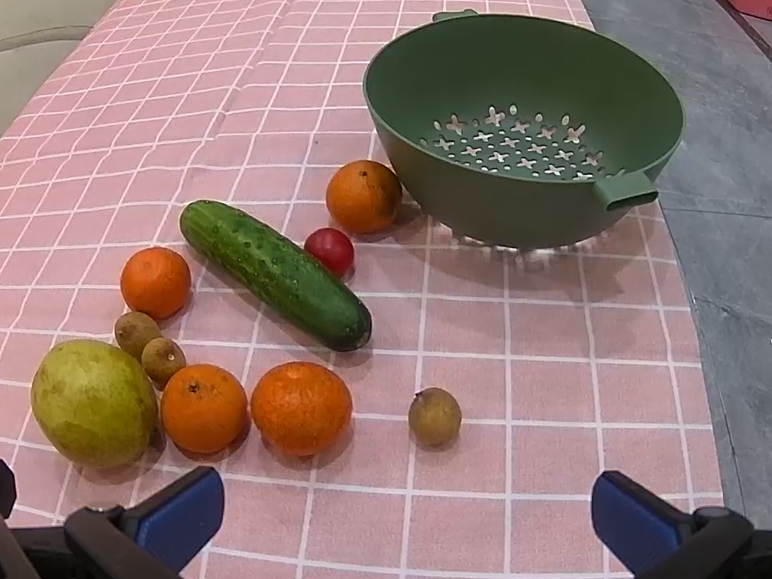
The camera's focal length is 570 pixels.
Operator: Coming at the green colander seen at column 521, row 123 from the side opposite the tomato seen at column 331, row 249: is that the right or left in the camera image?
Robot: right
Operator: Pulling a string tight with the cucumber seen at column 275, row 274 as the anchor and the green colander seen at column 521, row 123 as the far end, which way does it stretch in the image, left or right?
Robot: right
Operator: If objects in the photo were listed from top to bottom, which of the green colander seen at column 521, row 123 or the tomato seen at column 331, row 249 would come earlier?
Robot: the green colander
